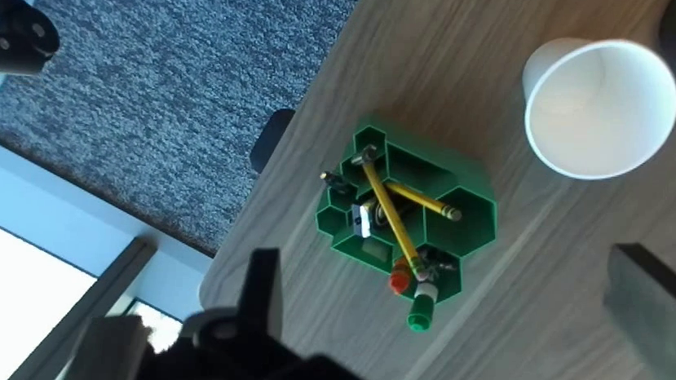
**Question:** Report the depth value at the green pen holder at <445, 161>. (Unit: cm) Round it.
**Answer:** 46 cm

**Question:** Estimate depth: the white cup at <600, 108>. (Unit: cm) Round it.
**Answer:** 44 cm

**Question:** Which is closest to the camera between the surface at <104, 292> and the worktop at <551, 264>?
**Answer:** the worktop at <551, 264>

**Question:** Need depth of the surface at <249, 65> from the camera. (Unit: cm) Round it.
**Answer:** 123 cm

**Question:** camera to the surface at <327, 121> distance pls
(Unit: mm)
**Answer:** 501 mm

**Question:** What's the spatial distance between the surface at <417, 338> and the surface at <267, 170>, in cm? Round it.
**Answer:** 22 cm

